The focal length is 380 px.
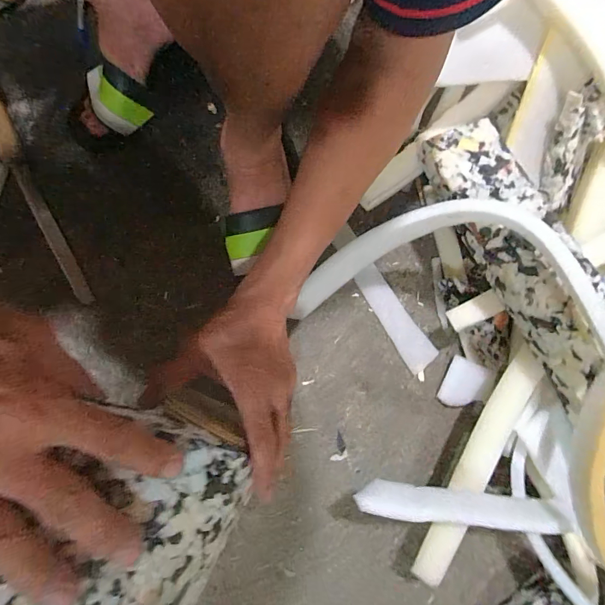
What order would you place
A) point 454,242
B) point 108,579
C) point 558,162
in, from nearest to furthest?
point 108,579 < point 558,162 < point 454,242

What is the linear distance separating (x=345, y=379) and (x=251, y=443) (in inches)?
7.62

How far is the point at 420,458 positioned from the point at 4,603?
14.55 inches

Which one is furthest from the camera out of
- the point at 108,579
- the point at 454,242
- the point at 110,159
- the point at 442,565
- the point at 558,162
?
the point at 110,159

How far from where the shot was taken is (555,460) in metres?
0.364

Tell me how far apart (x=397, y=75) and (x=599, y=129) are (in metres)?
0.258

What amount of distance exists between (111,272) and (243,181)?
224mm

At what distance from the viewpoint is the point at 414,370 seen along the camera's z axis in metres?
0.448

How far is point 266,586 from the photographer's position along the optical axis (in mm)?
393

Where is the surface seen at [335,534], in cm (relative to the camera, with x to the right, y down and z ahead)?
(3.6, 25.1, 40.6)

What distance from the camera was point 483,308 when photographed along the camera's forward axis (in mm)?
391

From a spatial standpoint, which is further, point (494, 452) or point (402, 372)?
point (402, 372)

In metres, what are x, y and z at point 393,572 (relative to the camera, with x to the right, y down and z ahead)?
(0.097, 0.287, 0.399)

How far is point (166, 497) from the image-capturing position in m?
0.224

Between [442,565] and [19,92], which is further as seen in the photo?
[19,92]

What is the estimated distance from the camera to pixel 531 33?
37.9cm

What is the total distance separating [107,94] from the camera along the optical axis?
48.4cm

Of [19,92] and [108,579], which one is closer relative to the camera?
[108,579]

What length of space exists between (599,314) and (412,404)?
0.223m

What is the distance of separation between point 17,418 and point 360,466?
346 millimetres

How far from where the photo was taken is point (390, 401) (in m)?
0.442

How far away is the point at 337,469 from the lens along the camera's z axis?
423 mm

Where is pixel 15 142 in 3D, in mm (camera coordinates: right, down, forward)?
(-403, -224, 526)
